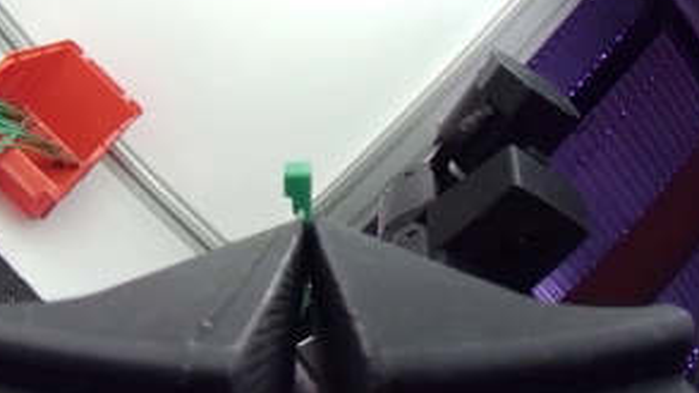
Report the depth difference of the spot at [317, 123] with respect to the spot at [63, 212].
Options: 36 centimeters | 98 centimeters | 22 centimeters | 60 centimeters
22 centimeters
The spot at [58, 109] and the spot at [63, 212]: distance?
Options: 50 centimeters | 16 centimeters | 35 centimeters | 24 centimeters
16 centimeters
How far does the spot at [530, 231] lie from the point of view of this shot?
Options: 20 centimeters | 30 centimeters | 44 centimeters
20 centimeters
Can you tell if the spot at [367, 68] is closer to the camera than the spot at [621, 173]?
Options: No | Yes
Yes
